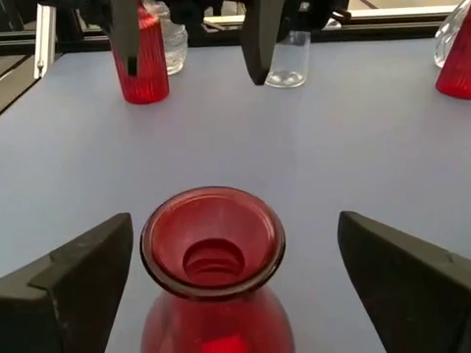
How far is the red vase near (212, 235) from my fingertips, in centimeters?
0.8 cm

